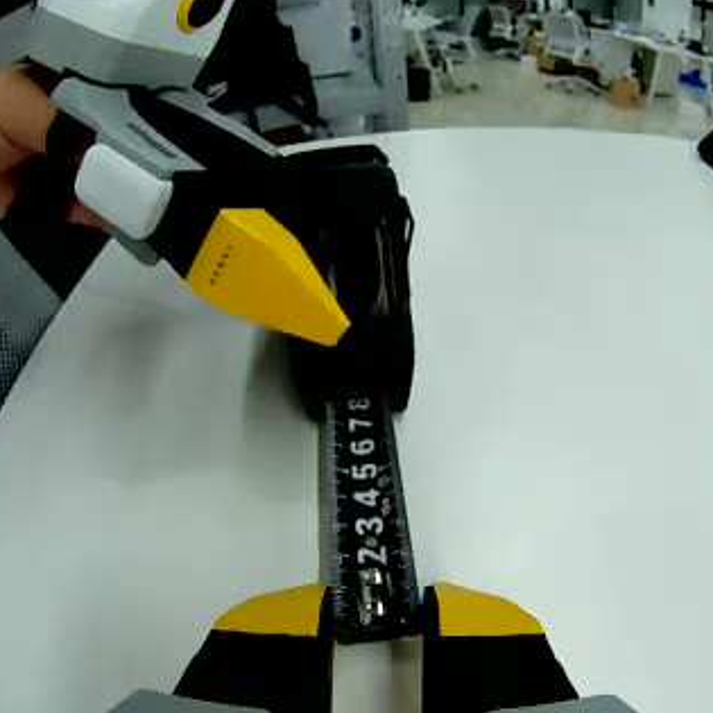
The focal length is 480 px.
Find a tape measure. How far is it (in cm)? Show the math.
Pixel: (365, 519)
Endpoints: (324, 524), (405, 512)
Apparent span = sqrt((405 - 324)^2 + (524 - 512)^2) = 82 px
Actual span: about 2.3 cm
Depth = focal length * actual span / apparent span = 480 * 2.3 / 82 = 13.5 cm
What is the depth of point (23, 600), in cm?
12.5
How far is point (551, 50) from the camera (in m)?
3.96
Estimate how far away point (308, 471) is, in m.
0.17
